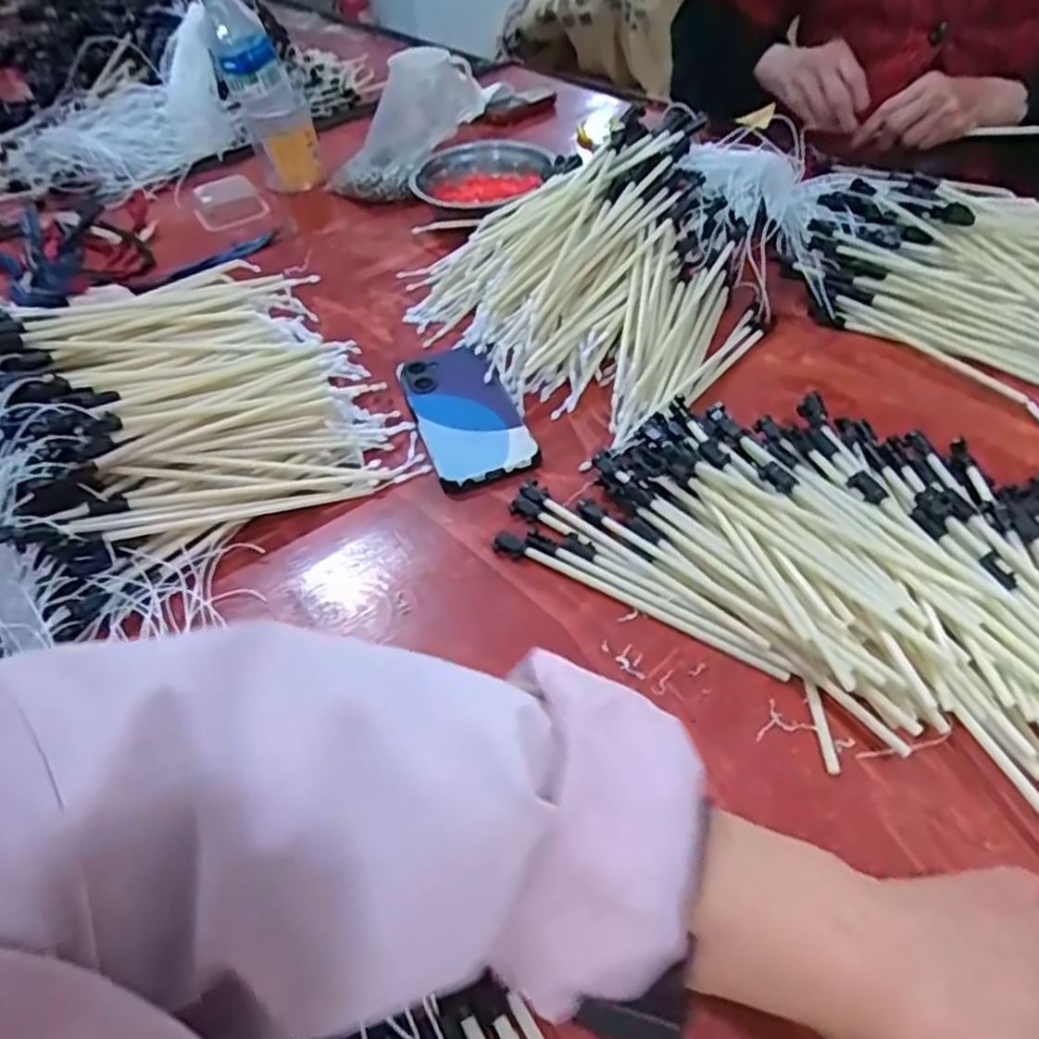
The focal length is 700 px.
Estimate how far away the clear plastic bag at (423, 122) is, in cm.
89.1
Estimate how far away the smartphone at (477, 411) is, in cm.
56.0
